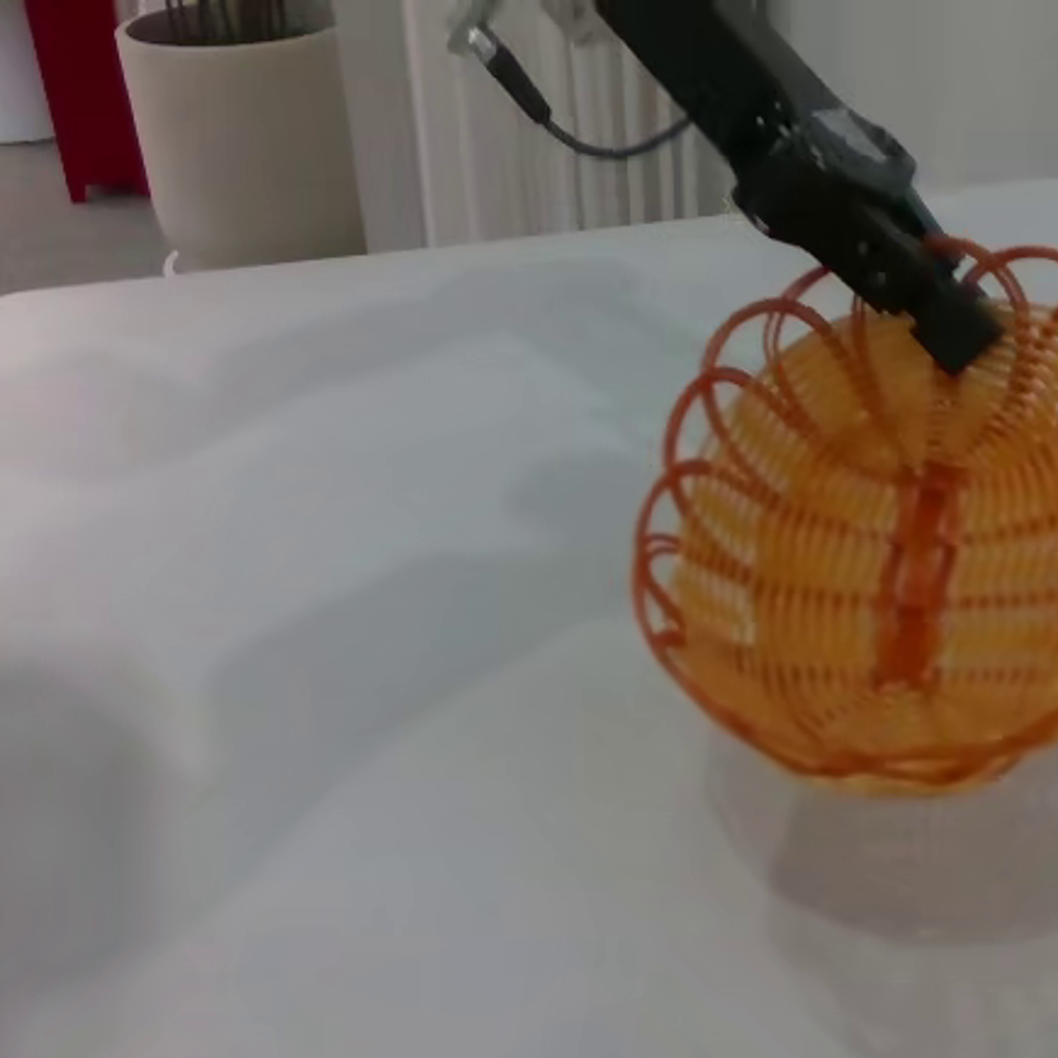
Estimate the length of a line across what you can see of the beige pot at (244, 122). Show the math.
Physical size ≈ 28.8 cm
Opposite edges: (143, 149), (345, 120)
Size in pixels = √((345 − 143)² + (149 − 120)²) = 204 px
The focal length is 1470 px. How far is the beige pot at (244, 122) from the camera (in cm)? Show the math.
Distance = focal length × physical size / size in pixels = 1470 × 28.8 / 204 = 207.5 cm
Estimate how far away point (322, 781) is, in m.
0.402
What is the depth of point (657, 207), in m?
1.935
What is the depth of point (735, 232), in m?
0.766
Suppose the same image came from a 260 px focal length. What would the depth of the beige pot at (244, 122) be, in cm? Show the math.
Distance = focal length × physical size / size in pixels = 260 × 28.8 / 204 = 36.7 cm
